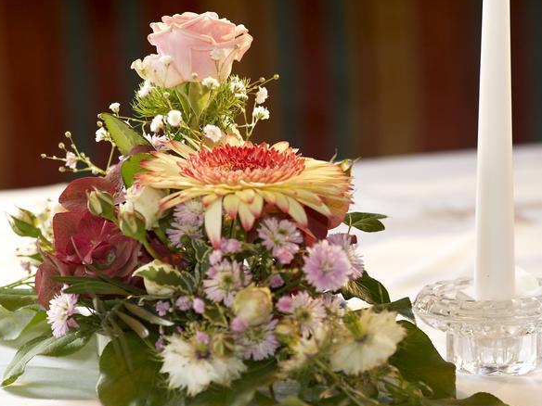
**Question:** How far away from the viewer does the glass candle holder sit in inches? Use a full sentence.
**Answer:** The glass candle holder appears at a camera distance of 35.4 inches.

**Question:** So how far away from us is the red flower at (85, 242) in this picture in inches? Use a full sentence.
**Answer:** The camera is separated from the red flower at (85, 242) by 34.6 inches.

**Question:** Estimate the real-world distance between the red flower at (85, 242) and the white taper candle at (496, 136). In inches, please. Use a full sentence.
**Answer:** The straight-line distance between the red flower at (85, 242) and the white taper candle at (496, 136) is 8.9 inches.

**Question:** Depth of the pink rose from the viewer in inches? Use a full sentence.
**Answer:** Along the camera's viewing axis, the pink rose is 35.5 inches out.

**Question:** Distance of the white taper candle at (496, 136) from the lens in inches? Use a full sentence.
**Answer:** The distance between the lens and the white taper candle at (496, 136) is 35.2 inches.

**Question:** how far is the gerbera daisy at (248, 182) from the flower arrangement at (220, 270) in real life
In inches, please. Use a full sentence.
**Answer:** The real-world distance between the flower arrangement at (220, 270) and the gerbera daisy at (248, 182) is approximately 1.9 inches.

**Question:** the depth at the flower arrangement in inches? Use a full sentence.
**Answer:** The estimated depth of the flower arrangement from the camera is 32.8 inches.

